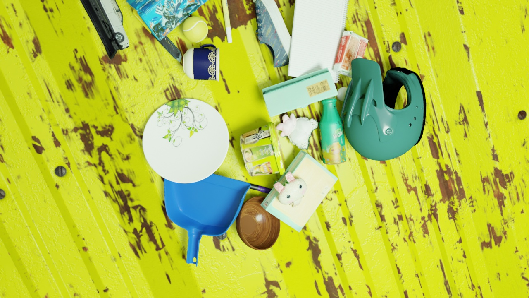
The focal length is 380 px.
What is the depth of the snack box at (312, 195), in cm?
107.1
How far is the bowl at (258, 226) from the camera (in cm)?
106.7
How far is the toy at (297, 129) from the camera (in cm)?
107.1
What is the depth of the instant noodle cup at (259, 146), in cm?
101.8
